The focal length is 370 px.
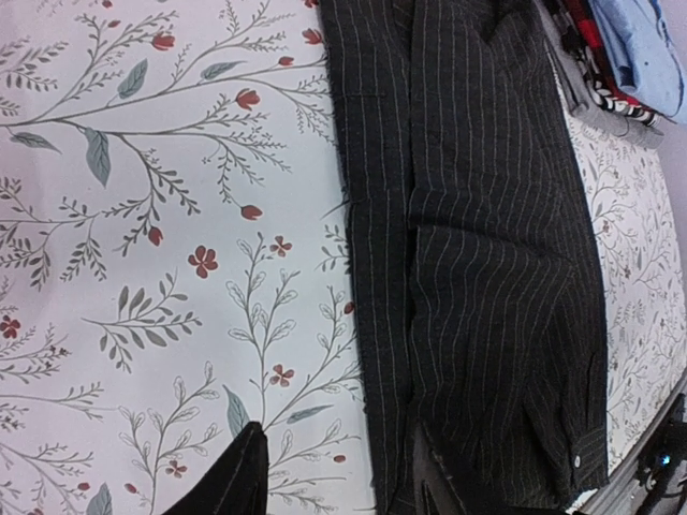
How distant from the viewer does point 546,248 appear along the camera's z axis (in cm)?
28.5

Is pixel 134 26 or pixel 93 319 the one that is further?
pixel 134 26

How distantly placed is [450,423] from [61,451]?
0.828 ft

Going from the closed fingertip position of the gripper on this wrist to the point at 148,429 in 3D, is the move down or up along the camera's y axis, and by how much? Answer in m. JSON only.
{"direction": "down", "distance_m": 0.048}

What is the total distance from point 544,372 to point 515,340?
5.8 centimetres

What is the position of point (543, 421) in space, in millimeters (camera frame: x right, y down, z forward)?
(173, 143, 256)

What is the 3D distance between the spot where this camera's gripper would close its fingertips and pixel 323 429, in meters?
0.128

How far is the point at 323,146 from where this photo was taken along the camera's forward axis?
0.229 metres

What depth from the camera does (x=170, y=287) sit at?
186mm

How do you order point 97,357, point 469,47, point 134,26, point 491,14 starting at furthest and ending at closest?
point 491,14, point 469,47, point 134,26, point 97,357

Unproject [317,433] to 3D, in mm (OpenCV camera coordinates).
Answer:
(-14, 111, 206)

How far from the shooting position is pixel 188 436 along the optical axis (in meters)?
0.179

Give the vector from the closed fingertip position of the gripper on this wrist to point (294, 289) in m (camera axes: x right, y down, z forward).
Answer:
(-0.027, -0.031, 0.118)

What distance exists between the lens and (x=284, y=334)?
20.7 centimetres

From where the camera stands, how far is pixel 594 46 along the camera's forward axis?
298mm

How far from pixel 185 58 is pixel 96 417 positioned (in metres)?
0.226

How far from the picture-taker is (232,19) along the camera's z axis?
21.4cm

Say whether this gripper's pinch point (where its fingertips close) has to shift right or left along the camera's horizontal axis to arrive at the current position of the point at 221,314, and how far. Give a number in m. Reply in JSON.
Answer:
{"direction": "left", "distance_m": 0.066}

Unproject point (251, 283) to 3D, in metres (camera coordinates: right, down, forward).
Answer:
(-0.050, 0.018, 0.203)

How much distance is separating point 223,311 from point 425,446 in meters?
0.144

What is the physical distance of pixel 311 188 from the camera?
0.222 m

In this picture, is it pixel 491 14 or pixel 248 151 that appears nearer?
pixel 248 151

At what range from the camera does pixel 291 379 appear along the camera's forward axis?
0.205 m

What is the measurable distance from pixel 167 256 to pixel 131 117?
8.9cm

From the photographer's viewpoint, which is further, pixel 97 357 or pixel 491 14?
pixel 491 14

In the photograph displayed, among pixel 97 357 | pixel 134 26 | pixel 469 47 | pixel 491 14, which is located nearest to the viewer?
pixel 97 357

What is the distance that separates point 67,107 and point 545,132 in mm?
386
